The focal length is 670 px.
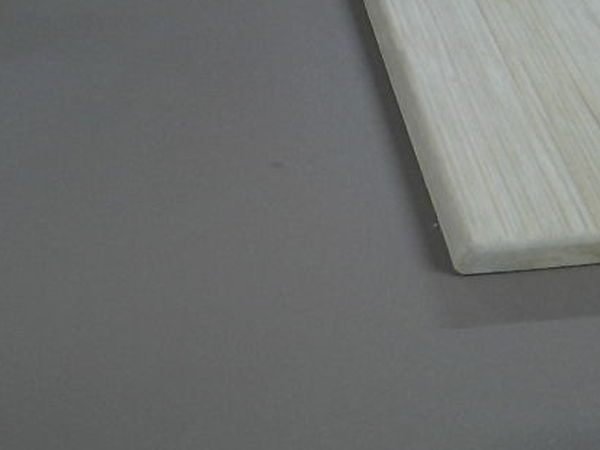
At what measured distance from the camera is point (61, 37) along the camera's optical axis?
0.303 metres

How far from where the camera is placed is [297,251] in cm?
23.7

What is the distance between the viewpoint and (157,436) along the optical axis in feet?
0.633

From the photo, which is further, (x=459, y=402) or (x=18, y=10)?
(x=18, y=10)

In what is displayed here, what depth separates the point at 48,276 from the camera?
22.5 cm

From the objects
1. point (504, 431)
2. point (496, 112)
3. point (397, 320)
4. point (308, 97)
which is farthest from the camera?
point (308, 97)

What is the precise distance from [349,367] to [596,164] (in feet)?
0.383

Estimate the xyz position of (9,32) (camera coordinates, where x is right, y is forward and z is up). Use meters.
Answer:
(-0.133, 0.303, 0.088)

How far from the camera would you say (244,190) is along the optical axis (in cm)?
25.3

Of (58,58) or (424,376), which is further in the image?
(58,58)

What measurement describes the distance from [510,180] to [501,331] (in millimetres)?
54

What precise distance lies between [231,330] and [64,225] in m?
0.075

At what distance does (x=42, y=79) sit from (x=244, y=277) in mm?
134

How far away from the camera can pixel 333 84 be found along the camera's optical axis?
0.292 meters

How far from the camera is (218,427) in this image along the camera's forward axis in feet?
0.644

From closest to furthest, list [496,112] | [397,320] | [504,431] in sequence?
1. [504,431]
2. [397,320]
3. [496,112]

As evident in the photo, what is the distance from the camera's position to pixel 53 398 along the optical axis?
19.8 cm

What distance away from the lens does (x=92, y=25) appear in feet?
1.015

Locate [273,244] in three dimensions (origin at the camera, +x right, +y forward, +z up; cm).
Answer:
(-0.9, 23.9, -0.7)

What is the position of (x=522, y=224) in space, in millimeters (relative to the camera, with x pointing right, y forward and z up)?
(73, 230, 0)

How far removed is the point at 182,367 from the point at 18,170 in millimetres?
108

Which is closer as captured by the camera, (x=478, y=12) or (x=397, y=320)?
(x=397, y=320)

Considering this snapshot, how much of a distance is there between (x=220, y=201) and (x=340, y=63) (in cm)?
9.3
